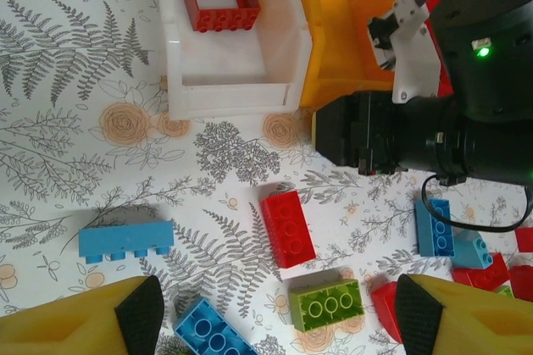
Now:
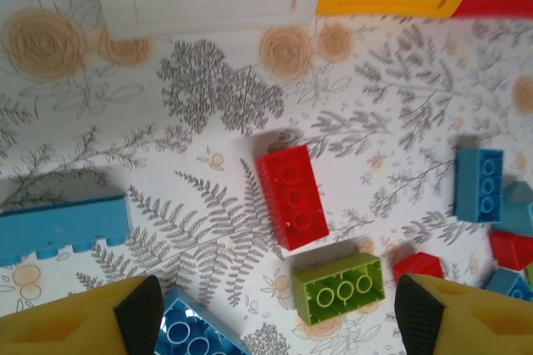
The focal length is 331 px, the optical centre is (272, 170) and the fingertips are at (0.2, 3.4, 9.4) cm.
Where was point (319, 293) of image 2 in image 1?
[310, 305]
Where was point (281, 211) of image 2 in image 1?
[280, 238]
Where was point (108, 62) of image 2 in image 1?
[162, 134]
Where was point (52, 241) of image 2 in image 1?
[124, 247]
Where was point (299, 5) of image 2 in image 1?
[288, 100]
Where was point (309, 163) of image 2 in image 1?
[300, 205]
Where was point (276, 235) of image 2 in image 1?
[276, 261]
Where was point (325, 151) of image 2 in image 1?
[311, 199]
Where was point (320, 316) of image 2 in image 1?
[312, 325]
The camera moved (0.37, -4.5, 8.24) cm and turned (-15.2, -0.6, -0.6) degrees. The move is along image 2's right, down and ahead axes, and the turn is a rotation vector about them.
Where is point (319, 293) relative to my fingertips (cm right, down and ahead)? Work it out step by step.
Same point in image 1: (310, 305)
Lens distortion: small
Without the rotation = (310, 305) rotated by (15.2, 0.6, 0.6) degrees = (310, 211)
Shift in y = 211 - 293 = -82 px
Pixels from centre = 211 - 170 = 41 px
Depth = (focal length * move down - pixels from centre * move ahead) / shift = (331 * (-4.5) - 41 * 8.24) / (-82) = (-1489.5 - 337.84) / (-82) = -1827.34 / (-82) = 22.3 cm
Right of the camera = (x - centre x) * depth / focal length = (319 - 272) * 22.3 / 331 = 3.2 cm
Down from the camera = (y - centre y) * depth / focal length = (293 - 170) * 22.3 / 331 = 8.3 cm
Offset = (right, down, depth) - fingertips = (3.2, 8.3, 22.3) - (0.2, 3.4, 9.4) = (3.0, 4.9, 12.9) cm
If I closed now, would that point be between the fingertips? no
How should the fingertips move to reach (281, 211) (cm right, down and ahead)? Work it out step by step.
Same point in image 1: (280, 238)
Lens distortion: small
Without the rotation = (280, 238) rotated by (15.2, 0.6, 0.6) degrees = (283, 149)
Shift in y = 149 - 211 = -62 px
Pixels from centre = 149 - 170 = -21 px
Depth = (focal length * move down - pixels from centre * move ahead) / shift = (331 * (-4.5) - (-21) * 8.24) / (-62) = (-1489.5 - (-173.04)) / (-62) = -1316.46 / (-62) = 21.2 cm
Right of the camera = (x - centre x) * depth / focal length = (281 - 272) * 21.2 / 331 = 0.6 cm
Down from the camera = (y - centre y) * depth / focal length = (211 - 170) * 21.2 / 331 = 2.6 cm
Offset = (right, down, depth) - fingertips = (0.6, 2.6, 21.2) - (0.2, 3.4, 9.4) = (0.4, -0.8, 11.8) cm
If I closed now, would that point be between the fingertips? no
